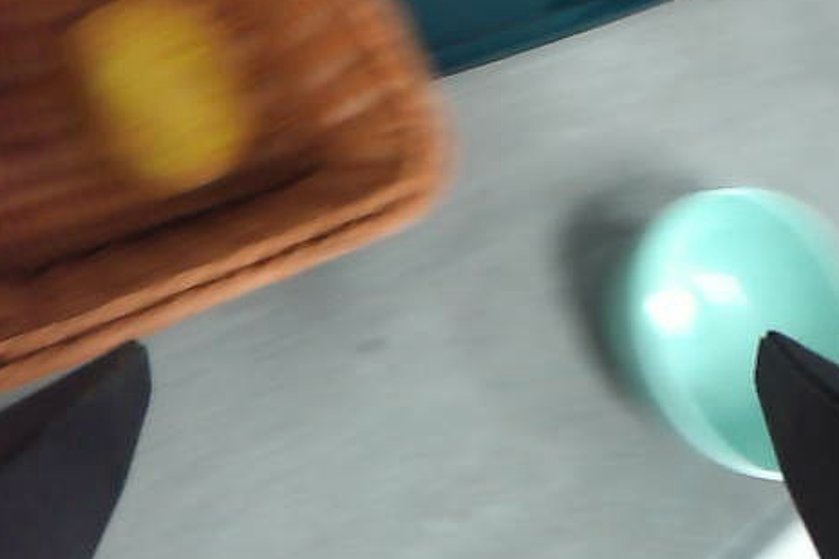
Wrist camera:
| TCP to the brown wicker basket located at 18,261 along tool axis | 5.8 inches |
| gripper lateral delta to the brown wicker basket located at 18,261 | Left: 5.9 inches |
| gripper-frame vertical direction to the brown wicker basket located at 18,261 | Down |
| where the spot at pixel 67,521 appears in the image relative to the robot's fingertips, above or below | Below |
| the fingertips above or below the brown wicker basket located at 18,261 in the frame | Below |
